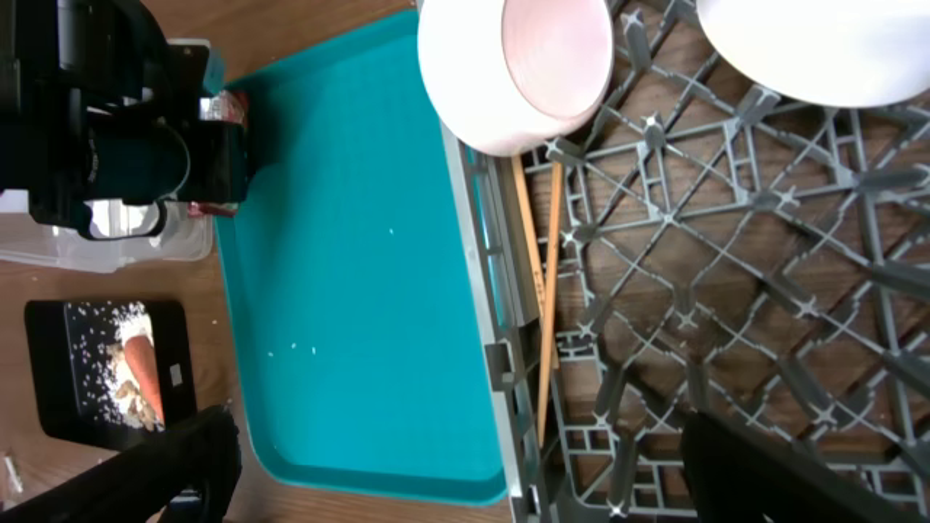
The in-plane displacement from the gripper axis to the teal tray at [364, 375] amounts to 9 cm to the left and 21 cm down.
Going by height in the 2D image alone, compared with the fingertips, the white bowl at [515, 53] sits higher.
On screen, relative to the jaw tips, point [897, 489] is lower.
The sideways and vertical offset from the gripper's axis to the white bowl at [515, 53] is 3 cm to the right and 7 cm up.
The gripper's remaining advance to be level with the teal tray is 29 cm.
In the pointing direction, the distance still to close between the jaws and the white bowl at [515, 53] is 18 cm.
